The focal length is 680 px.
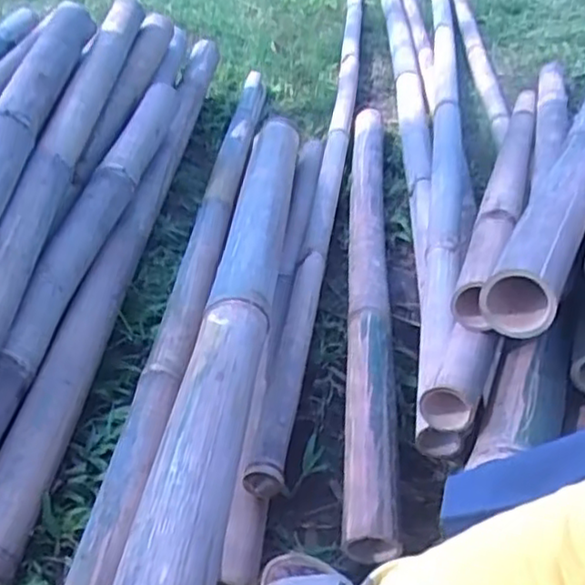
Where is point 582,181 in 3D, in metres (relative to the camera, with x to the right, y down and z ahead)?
(0.352, -0.132, 0.868)

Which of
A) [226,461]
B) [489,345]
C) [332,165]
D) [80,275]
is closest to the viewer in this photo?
[226,461]

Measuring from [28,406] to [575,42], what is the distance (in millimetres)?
1768

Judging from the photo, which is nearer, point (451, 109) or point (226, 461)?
point (226, 461)

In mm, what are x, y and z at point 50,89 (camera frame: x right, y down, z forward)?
(-399, -331, 1137)

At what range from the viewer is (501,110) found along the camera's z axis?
64.93 inches

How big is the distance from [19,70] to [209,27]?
4.254 feet

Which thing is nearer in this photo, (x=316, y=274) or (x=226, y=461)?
(x=226, y=461)

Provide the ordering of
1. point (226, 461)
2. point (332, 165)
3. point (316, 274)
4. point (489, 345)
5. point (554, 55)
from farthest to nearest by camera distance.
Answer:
point (554, 55), point (332, 165), point (316, 274), point (489, 345), point (226, 461)

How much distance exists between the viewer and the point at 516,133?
132.4 cm

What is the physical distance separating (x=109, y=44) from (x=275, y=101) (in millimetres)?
724

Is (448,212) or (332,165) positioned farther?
(332,165)

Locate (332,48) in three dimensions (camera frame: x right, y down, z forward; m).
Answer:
(0.119, -0.745, 2.195)

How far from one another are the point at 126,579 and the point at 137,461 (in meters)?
0.304

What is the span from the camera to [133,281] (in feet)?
3.707

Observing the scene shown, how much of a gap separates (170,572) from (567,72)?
5.595 feet

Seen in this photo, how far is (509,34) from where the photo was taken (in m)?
2.153

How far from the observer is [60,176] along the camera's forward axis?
3.479 feet

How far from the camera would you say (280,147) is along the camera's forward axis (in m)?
1.278

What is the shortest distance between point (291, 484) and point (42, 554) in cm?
32.2

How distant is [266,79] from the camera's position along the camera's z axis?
209.6 centimetres

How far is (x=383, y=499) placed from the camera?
74.7 cm

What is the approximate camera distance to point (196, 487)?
57.4cm
